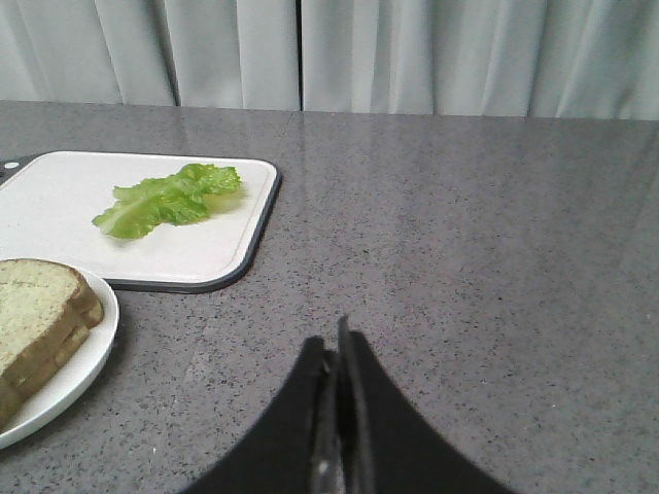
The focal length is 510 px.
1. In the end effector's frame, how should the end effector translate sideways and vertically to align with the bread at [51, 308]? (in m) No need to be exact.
left by 0.20 m and down by 0.10 m
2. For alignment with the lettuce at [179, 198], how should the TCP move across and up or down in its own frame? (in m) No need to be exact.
left by 0.16 m and down by 0.08 m
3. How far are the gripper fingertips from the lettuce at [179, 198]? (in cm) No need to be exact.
44 cm
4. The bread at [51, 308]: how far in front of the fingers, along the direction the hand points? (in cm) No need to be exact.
22 cm
